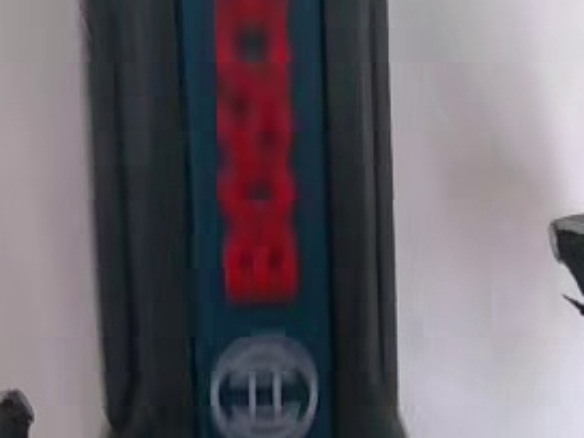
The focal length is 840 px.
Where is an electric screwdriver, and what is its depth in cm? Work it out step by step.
Location: (250, 198)
Edge pixels: (97, 264), (394, 257)
Apparent size = √((394 − 97)² + (264 − 257)²) = 297 px
True size ≈ 3.1 cm
Depth = focal length × true size / apparent size = 840 × 3.1 / 297 = 8.8 cm
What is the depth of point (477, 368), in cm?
10.3
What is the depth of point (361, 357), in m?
0.086
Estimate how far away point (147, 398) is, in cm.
8.7
